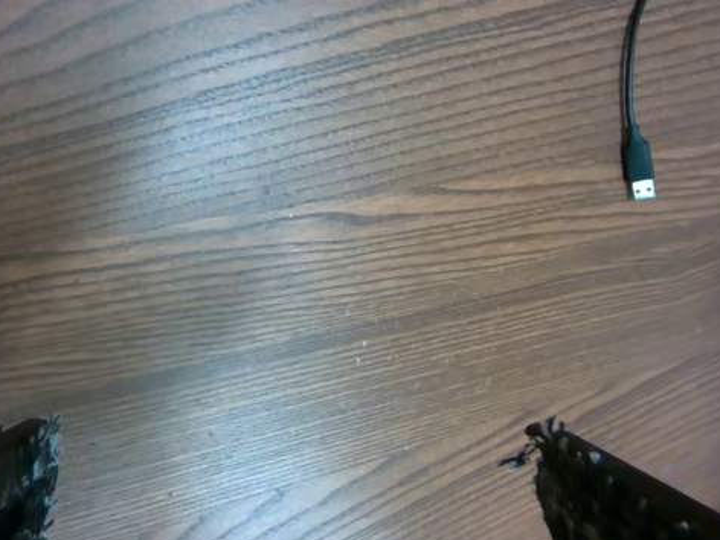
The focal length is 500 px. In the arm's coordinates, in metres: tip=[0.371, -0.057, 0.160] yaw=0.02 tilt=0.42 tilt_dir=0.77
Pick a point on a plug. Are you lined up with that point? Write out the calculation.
Plug: at (635, 150)
Spot straight below the gripper: (199, 285)
Offset right in the image ≈ 0.282 m
Offset up in the image ≈ 0.078 m
Image right, in the arm's axes = (cos(yaw), sin(yaw)) = (cos(0.02), sin(0.02)) = (1.000, 0.020)
Image up, in the arm's axes = (-sin(yaw), cos(yaw)) = (-0.020, 1.000)
Move = offset right * image right + offset up * image up = 0.282 * (1.000, 0.020) + 0.078 * (-0.020, 1.000) = (0.280, 0.084) m
Target = tip + move = (0.371, -0.057) + (0.280, 0.084) = (0.651, 0.027) m
Distance to move = sqrt(0.280^2 + 0.084^2) = 0.292 m
Lined up (within 0.02 m)? 0.292 >= 0.02, so no
